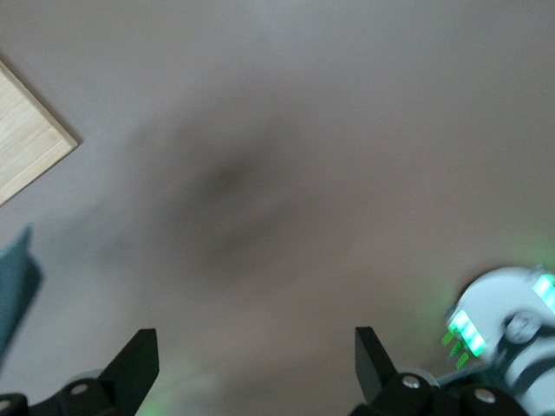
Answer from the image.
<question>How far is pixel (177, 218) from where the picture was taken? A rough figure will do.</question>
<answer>57 cm</answer>
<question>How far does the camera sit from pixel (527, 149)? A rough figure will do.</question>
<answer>50 cm</answer>
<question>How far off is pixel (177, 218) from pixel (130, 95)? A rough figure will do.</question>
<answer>21 cm</answer>
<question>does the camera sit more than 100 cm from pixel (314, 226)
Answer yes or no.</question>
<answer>no</answer>
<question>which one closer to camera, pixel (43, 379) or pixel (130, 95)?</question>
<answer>pixel (130, 95)</answer>
